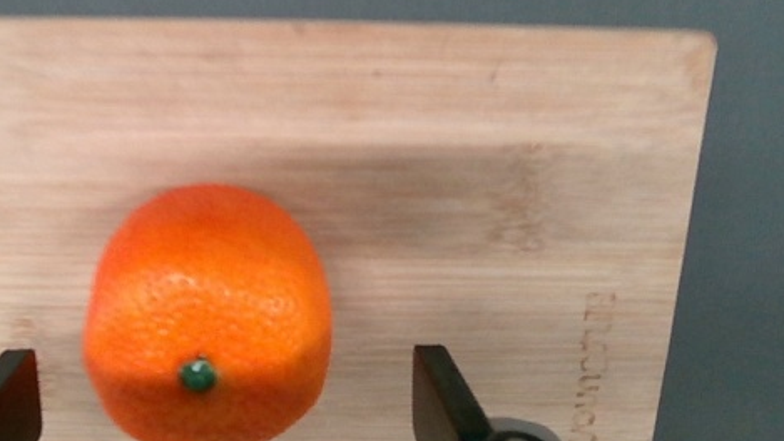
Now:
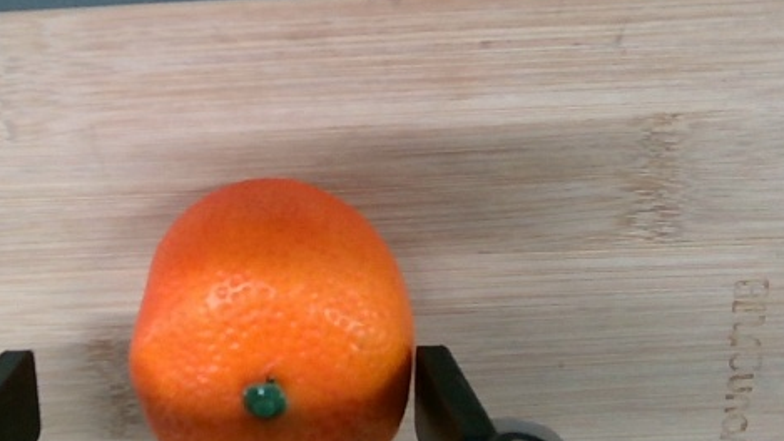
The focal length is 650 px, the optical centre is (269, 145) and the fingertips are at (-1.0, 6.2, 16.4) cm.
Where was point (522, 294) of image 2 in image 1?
[402, 296]
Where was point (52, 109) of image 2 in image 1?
out of view
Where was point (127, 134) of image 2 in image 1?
[55, 134]
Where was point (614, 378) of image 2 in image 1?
[481, 374]
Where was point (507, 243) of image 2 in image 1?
[391, 250]
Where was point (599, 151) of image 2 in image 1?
[473, 173]
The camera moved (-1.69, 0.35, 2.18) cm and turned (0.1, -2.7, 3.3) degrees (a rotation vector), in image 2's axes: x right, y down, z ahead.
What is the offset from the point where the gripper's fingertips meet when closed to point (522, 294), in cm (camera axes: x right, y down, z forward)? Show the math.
Same point in image 1: (402, 296)
Lens distortion: small
Corrected for the turn = (402, 296) rotated by (-0.1, 2.7, -3.3) degrees = (443, 290)
Disparity in x = 443 − 522 = -79 px
Pixels from centre = 443 − 269 = 174 px
Depth = (focal length × move right − pixels from centre × move ahead) ÷ disparity = (650 × (-1.69) − 174 × 2.18) ÷ (-79) = (-1098.5 − 379.32) ÷ (-79) = -1477.82 ÷ (-79) = 18.7 cm
Right of the camera = (x − centre x) × depth ÷ focal length = (522 − 269) × 18.7 ÷ 650 = 7.3 cm
Down from the camera = (y − centre y) × depth ÷ focal length = (294 − 145) × 18.7 ÷ 650 = 4.3 cm
From the fingertips = (right, down, depth) − fingertips = (7.3, 4.3, 18.7) − (-1.0, 6.2, 16.4) = (8.3, -1.9, 2.3) cm
Between the fingers? no
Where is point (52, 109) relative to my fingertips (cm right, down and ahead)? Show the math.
Same point in image 1: out of view, so can't triangulate
Depth ≈ 17.9 cm
Right of the camera = (x − centre x) × depth ÷ focal length = (52 − 269) × 17.9 ÷ 650 = -6.0 cm
Down from the camera = (y − centre y) × depth ÷ focal length = (109 − 145) × 17.9 ÷ 650 = -1.0 cm
From the fingertips = (right, down, depth) − fingertips = (-6.0, -1.0, 17.9) − (-1.0, 6.2, 16.4) = (-5.0, -7.2, 1.5) cm
Between the fingers? no
